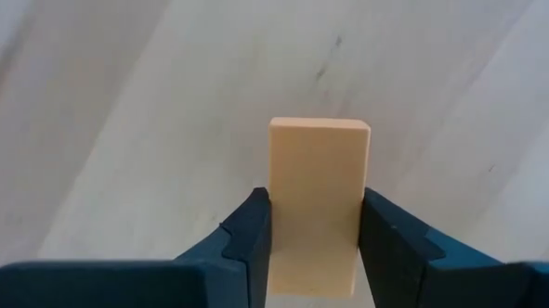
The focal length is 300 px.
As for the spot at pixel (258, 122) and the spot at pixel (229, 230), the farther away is the spot at pixel (258, 122).
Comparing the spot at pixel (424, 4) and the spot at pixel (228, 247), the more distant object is the spot at pixel (424, 4).
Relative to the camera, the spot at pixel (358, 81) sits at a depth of 5.8 in.
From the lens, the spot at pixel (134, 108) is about 5.8 in away.
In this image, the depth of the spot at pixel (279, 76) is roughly 5.8 in.
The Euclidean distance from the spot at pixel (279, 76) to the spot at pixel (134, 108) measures 2.8 in.
